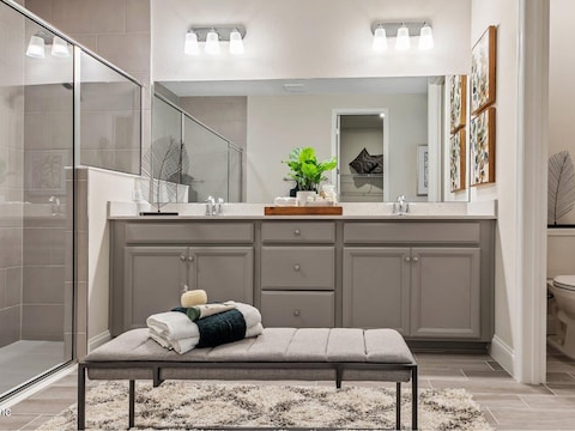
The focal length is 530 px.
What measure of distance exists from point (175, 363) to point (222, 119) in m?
2.32

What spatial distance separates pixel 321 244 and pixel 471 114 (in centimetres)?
140

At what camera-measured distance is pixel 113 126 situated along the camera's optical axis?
352 cm

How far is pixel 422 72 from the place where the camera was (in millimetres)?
3728

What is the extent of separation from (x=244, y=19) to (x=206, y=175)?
3.82 feet

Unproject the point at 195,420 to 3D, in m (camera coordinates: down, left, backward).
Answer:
(0.83, 0.37, -2.14)

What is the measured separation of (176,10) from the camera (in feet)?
12.7

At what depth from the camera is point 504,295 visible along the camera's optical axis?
118 inches

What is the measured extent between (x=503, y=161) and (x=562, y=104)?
1.26m

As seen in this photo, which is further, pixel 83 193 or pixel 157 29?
pixel 157 29

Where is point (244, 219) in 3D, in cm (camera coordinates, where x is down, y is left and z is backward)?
(3, 26, -328)

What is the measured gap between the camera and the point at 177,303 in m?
3.30

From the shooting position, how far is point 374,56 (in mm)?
3761

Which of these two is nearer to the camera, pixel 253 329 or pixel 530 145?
pixel 253 329

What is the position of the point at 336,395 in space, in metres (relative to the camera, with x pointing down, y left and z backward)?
(0.83, -0.22, -2.45)

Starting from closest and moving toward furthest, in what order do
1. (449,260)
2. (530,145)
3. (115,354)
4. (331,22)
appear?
(115,354), (530,145), (449,260), (331,22)

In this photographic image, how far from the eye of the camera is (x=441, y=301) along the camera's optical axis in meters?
3.22

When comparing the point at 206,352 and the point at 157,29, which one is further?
the point at 157,29

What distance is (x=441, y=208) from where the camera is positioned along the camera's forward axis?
3688 mm

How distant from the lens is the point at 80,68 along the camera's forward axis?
3.17 metres

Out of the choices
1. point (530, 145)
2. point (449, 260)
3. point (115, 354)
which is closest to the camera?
point (115, 354)

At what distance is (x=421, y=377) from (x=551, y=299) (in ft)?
4.84

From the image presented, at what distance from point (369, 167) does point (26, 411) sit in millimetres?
2531
